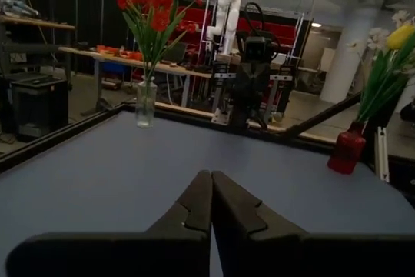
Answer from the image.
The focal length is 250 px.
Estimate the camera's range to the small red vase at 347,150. Around 587 mm
